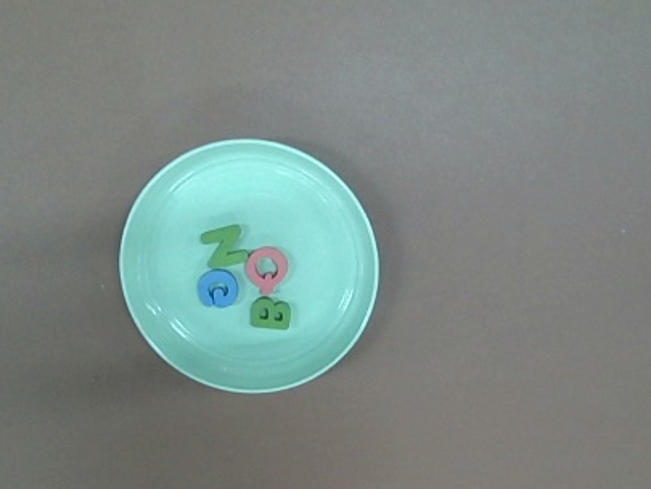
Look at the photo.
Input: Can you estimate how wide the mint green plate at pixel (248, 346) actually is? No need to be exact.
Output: 8 inches
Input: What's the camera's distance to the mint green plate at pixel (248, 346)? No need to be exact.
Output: 20 inches
